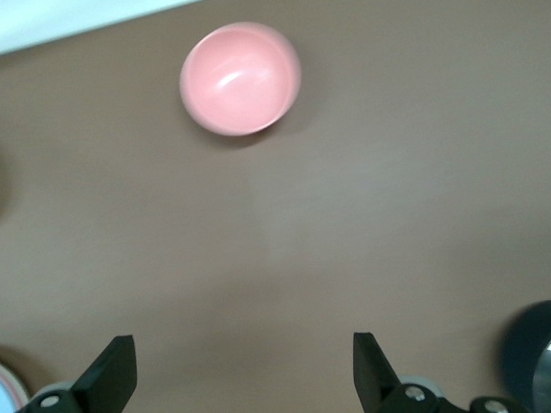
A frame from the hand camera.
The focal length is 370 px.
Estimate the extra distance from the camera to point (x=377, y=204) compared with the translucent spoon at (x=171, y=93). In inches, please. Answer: No translucent spoon visible.
